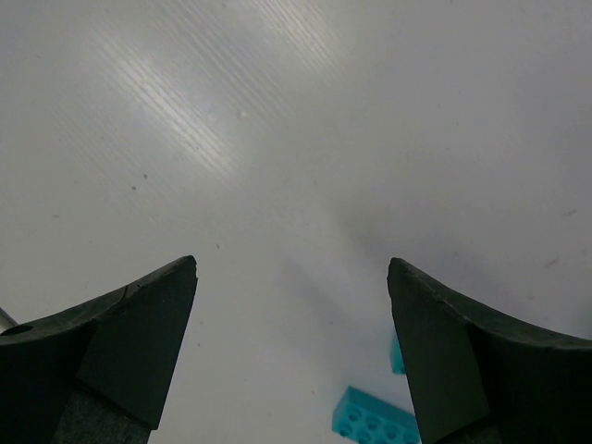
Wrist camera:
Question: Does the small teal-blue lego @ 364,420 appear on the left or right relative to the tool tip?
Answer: Right.

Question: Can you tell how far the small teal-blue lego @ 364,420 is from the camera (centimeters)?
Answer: 27.9 cm.

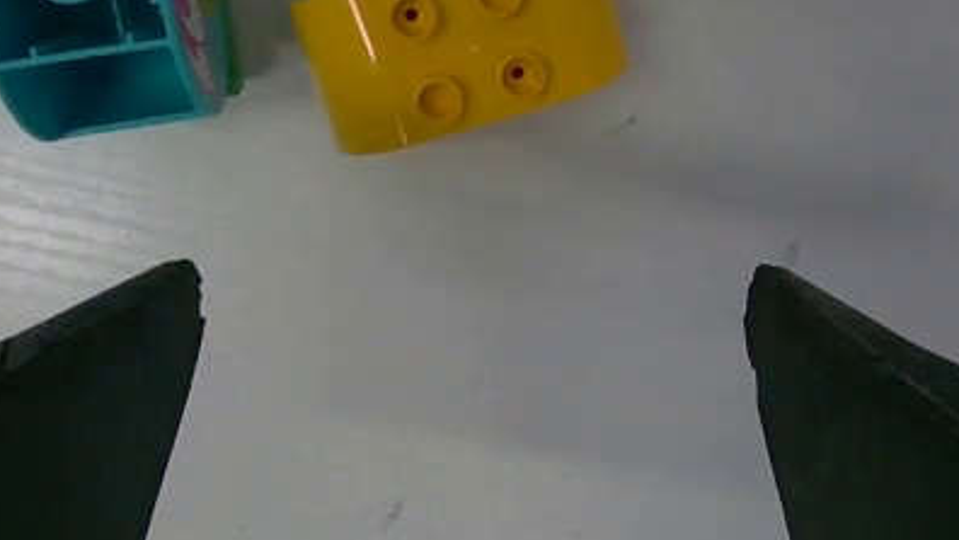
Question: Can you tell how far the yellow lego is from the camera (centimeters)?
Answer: 17.7 cm.

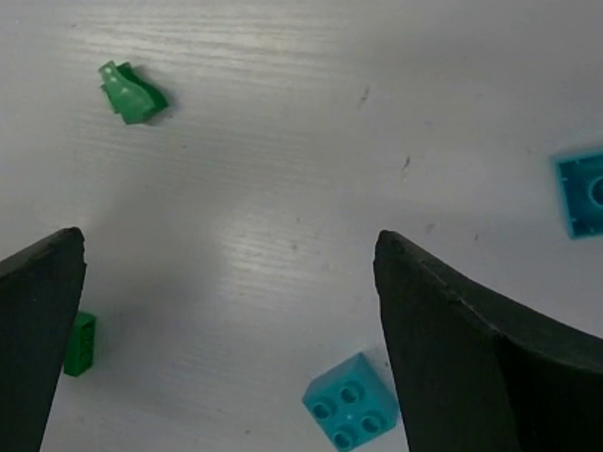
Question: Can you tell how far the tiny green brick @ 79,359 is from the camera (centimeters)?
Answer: 32.1 cm.

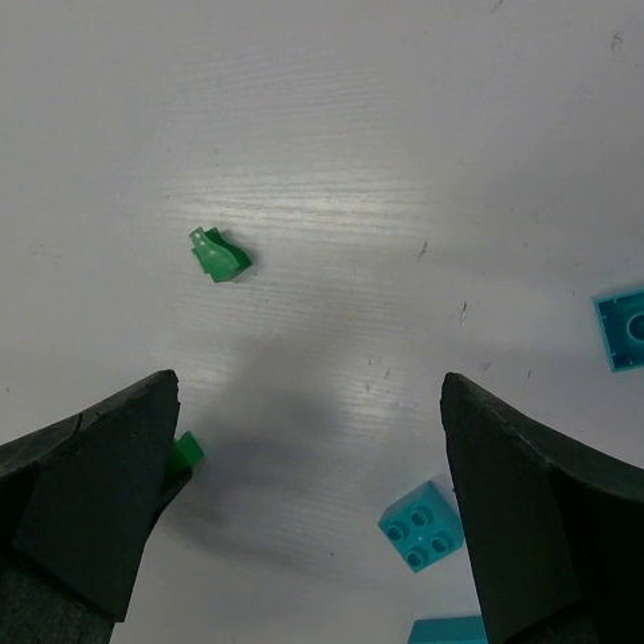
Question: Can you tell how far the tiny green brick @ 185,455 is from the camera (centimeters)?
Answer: 33.0 cm.

